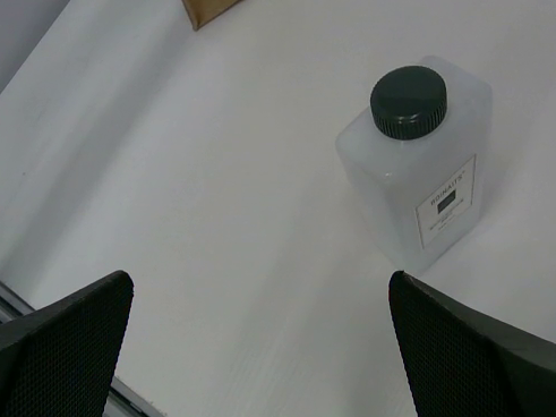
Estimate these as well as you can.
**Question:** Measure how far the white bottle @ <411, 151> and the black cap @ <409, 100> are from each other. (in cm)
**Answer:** Approximately 2.4 cm.

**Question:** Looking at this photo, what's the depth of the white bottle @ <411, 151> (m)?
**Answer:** Approximately 0.215 m.

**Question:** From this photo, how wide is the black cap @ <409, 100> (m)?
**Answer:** Approximately 0.035 m.

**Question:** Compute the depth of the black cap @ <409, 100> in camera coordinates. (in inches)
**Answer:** Approximately 8.2 in.

